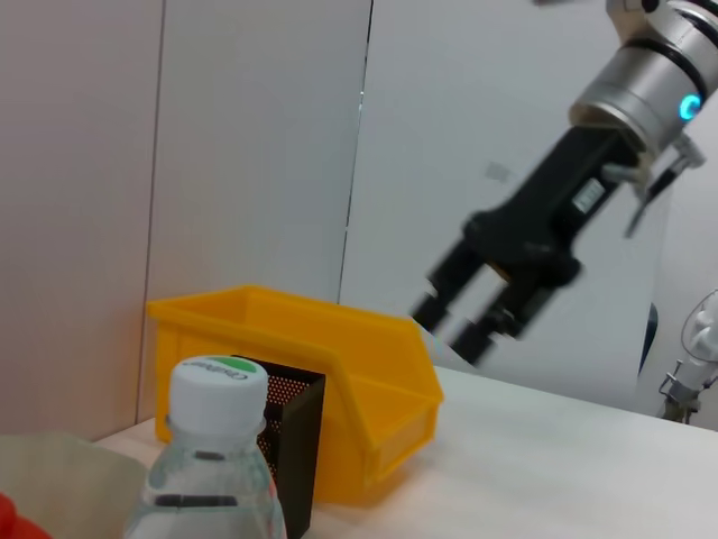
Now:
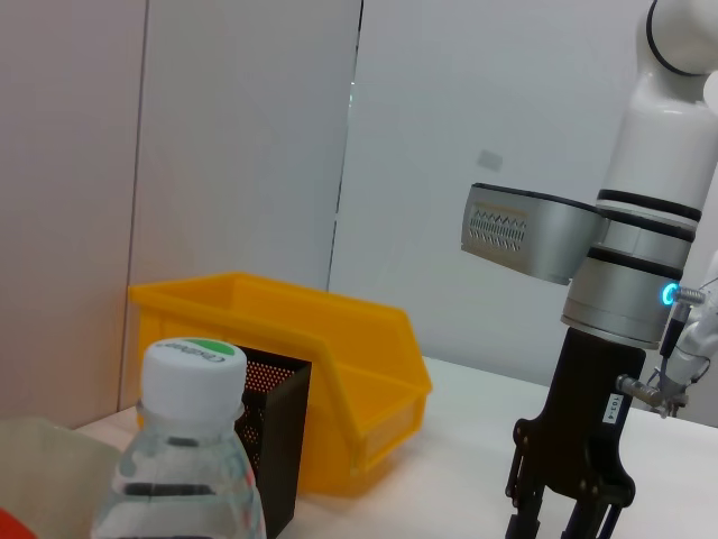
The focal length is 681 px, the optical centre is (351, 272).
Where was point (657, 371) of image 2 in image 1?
[670, 376]
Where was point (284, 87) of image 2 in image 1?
[294, 103]
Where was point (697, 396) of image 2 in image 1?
[710, 403]
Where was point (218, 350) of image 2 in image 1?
[241, 368]
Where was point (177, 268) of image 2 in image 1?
[192, 283]
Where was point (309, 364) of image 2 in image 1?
[323, 376]
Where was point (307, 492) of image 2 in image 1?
[323, 502]
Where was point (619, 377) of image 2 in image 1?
moved
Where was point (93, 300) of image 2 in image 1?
[112, 315]
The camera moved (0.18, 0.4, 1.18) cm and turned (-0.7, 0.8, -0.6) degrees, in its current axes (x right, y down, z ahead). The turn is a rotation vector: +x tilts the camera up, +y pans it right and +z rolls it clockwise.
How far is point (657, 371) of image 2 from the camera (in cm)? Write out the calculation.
In image 1: (670, 376)
Lens distortion: small
Without the rotation = (670, 376) rotated by (0.7, -0.8, 0.6) degrees = (657, 370)
Shift in y = 370 − 371 = -1 px, too small to triangulate
Estimated depth ≈ 189.5 cm
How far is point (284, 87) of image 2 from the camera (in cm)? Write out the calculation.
In image 1: (294, 103)
Lens distortion: small
Without the rotation = (294, 103) rotated by (0.7, -0.8, 0.6) degrees = (286, 93)
Shift in y = 93 − 87 = 6 px, too small to triangulate
Estimated depth ≈ 76.4 cm
